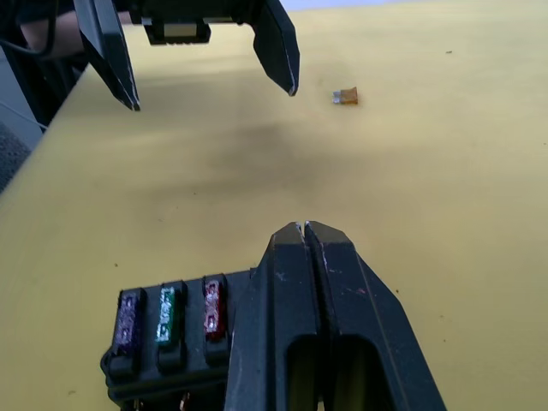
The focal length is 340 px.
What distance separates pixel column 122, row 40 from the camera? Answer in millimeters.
Around 152 millimeters.
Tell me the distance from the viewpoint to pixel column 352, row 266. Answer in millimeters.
Around 70 millimeters.
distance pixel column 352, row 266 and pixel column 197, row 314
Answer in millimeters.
Around 76 millimeters.
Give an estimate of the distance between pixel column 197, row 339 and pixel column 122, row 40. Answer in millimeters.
Around 134 millimeters.
